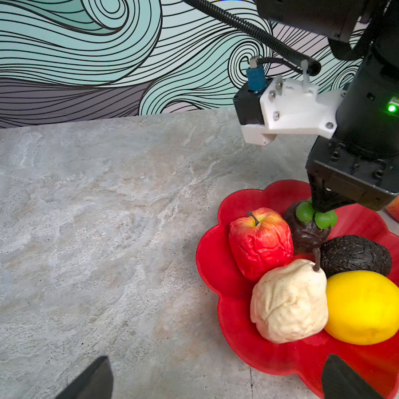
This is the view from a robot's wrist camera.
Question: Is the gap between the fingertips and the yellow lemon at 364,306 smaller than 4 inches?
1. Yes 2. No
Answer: 2

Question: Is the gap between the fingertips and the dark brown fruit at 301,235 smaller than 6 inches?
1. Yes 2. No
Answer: 2

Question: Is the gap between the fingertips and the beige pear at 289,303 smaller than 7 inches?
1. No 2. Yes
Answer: 2

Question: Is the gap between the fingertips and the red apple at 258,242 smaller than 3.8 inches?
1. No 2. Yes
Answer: 1

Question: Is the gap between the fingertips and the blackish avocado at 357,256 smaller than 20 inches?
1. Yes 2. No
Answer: 1

